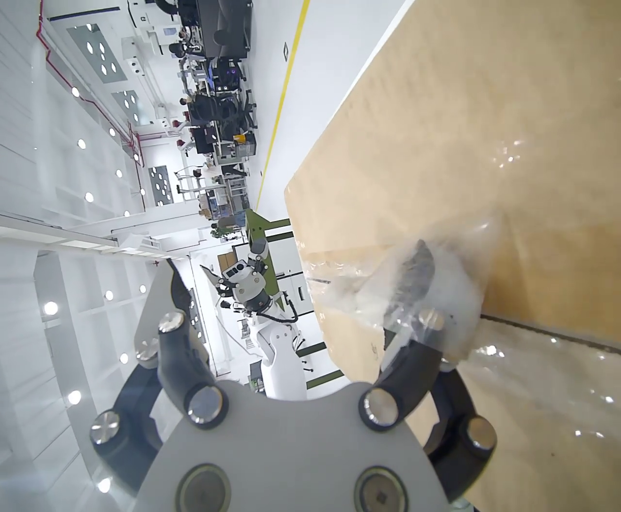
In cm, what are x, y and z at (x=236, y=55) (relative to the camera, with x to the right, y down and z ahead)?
(-77.9, -230.6, 266.2)

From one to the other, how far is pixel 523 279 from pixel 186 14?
11.882ft

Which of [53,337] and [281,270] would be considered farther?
[53,337]

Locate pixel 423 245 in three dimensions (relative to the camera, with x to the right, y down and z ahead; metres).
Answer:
(0.048, 0.000, 0.090)

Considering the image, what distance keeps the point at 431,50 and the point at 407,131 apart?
27mm

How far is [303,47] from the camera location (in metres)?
1.487

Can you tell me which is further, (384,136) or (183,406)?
(384,136)

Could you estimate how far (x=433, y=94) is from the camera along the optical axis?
76mm

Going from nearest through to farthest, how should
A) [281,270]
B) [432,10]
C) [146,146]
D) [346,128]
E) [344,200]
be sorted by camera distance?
[432,10], [346,128], [344,200], [281,270], [146,146]

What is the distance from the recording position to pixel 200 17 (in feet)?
7.324

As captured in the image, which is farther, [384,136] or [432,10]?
[384,136]

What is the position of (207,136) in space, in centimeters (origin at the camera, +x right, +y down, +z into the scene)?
(-147.1, -173.8, 357.2)

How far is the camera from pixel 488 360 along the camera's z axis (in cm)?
8.3

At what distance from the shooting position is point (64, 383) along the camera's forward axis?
11.294ft

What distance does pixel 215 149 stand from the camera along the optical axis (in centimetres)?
372.4

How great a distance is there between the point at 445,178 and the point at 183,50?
14.054 feet

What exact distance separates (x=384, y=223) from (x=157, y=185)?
6591mm

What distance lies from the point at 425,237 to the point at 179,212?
538.3 centimetres

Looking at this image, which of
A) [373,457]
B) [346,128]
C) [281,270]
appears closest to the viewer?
[373,457]

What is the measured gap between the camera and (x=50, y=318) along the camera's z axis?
11.587ft

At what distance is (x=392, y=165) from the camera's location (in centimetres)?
10.4

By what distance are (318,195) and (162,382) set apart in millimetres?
161

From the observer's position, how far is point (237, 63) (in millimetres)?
3079
